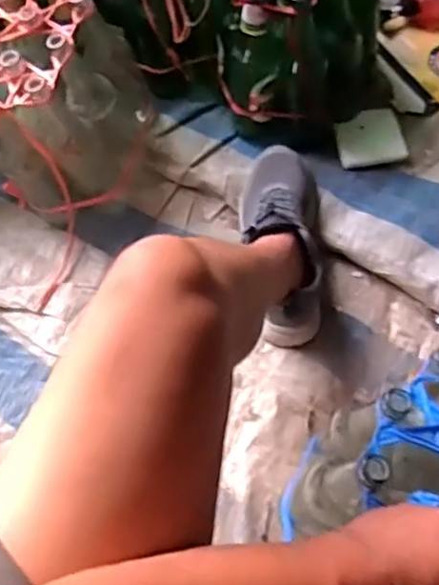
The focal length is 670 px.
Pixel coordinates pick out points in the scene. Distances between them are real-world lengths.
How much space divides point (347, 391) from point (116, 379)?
0.53 m

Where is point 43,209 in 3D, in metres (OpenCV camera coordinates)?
(-0.257, -0.122, 0.976)

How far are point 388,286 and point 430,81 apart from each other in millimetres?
359

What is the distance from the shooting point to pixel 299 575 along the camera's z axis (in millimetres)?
415

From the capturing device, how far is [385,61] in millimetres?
1063

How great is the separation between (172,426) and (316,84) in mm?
641

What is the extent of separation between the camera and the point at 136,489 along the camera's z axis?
0.40 m

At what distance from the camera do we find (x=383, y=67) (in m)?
1.06

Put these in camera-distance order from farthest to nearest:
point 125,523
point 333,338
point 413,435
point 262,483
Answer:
point 333,338
point 262,483
point 413,435
point 125,523

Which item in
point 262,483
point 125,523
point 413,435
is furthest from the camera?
point 262,483

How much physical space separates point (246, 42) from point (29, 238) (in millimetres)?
419

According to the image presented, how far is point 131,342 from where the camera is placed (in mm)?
408

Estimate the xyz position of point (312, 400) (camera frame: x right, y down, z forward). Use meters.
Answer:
(0.119, 0.138, 0.874)

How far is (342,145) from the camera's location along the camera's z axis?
3.308 ft

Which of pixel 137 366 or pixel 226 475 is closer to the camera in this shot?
pixel 137 366

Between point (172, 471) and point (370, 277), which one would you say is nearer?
point (172, 471)

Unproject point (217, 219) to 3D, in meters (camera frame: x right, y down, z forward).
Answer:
(-0.003, -0.108, 0.992)

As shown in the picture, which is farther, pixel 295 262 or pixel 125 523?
pixel 295 262

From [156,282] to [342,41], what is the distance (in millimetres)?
619

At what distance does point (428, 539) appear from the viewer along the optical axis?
0.48 m

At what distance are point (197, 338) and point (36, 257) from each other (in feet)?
2.01

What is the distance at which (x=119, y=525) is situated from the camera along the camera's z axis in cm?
39.8

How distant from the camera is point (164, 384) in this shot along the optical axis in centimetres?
41.2
